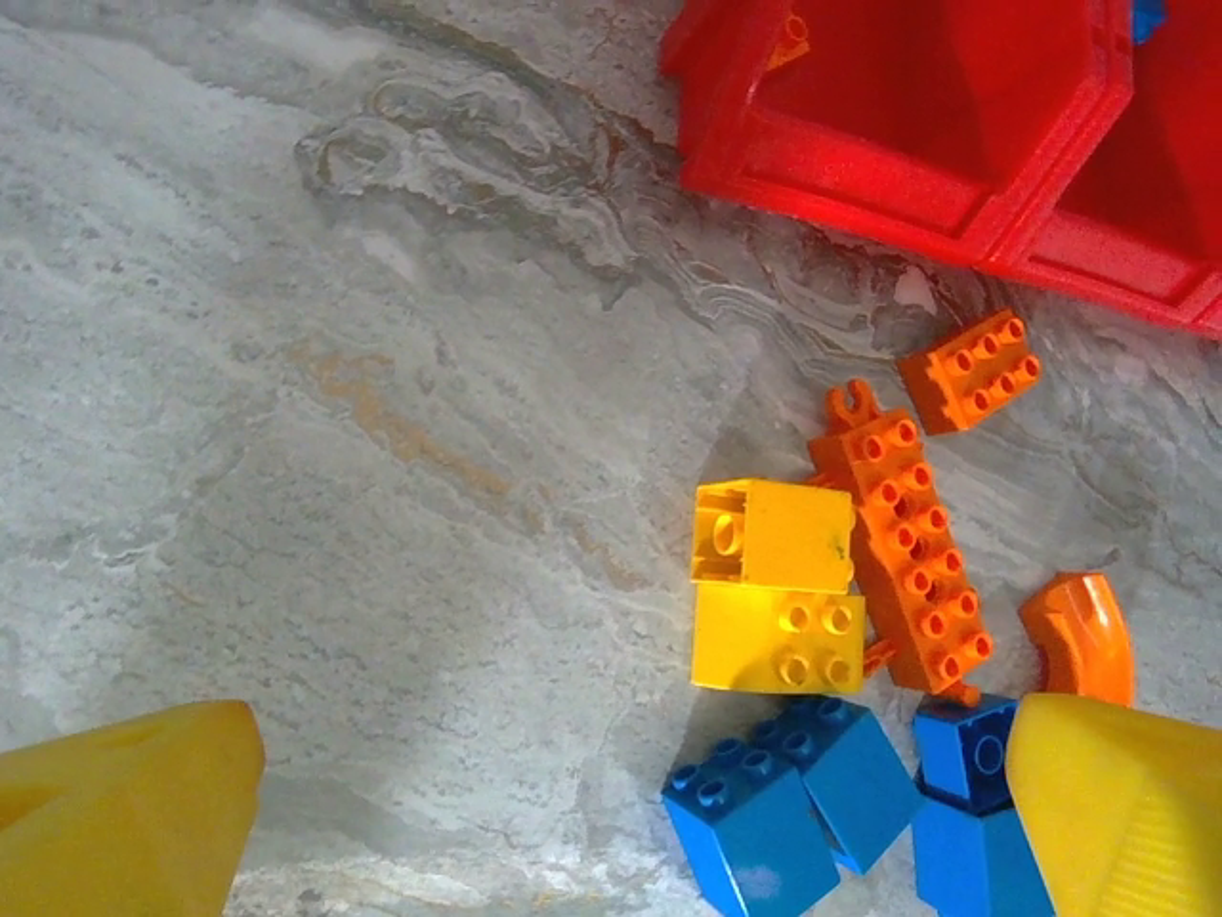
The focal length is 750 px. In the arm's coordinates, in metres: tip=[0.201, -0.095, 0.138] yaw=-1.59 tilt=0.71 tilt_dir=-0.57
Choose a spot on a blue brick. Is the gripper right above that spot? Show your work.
Blue brick: at (739, 812)
Where the gripper would land: (442, 644)
Gap right in the image ≈ 0.077 m
Gap up in the image ≈ -0.046 m
Image right, in the arm's axes = (cos(yaw), sin(yaw)) = (cos(-1.59), sin(-1.59)) = (-0.019, -1.000)
Image up, in the arm's axes = (-sin(yaw), cos(yaw)) = (1.000, -0.019)
Move = gap right × image right + gap up × image up = 0.077 × (-0.019, -1.000) + (-0.046) × (1.000, -0.019) = (-0.047, -0.076) m
Target = tip + move = (0.201, -0.095) + (-0.047, -0.076) = (0.154, -0.171) m
Length of the move = √((-0.047)² + (-0.076)²) = 0.089 m
Lined up (within 0.02 m)? 0.089 ≥ 0.02, so no
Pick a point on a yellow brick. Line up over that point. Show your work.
Yellow brick: at (766, 533)
Where the gripper would land: (442, 644)
Gap right in the image ≈ 0.087 m
Gap up in the image ≈ 0.032 m
Image right, in the arm's axes = (cos(yaw), sin(yaw)) = (cos(-1.59), sin(-1.59)) = (-0.019, -1.000)
Image up, in the arm's axes = (-sin(yaw), cos(yaw)) = (1.000, -0.019)
Move = gap right × image right + gap up × image up = 0.087 × (-0.019, -1.000) + 0.032 × (1.000, -0.019) = (0.030, -0.088) m
Target = tip + move = (0.201, -0.095) + (0.030, -0.088) = (0.231, -0.183) m
Length of the move = √(0.030² + (-0.088)²) = 0.093 m
Lined up before the move (within 0.02 m)? 0.093 ≥ 0.02, so no
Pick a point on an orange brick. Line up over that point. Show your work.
Orange brick: at (978, 371)
Where the gripper would land: (442, 644)
Gap right in the image ≈ 0.192 m
Gap up in the image ≈ 0.094 m
Image right, in the arm's axes = (cos(yaw), sin(yaw)) = (cos(-1.59), sin(-1.59)) = (-0.019, -1.000)
Image up, in the arm's axes = (-sin(yaw), cos(yaw)) = (1.000, -0.019)
Move = gap right × image right + gap up × image up = 0.192 × (-0.019, -1.000) + 0.094 × (1.000, -0.019) = (0.090, -0.194) m
Target = tip + move = (0.201, -0.095) + (0.090, -0.194) = (0.291, -0.289) m
Length of the move = √(0.090² + (-0.194)²) = 0.214 m
Lined up before the move (within 0.02 m)? 0.214 ≥ 0.02, so no
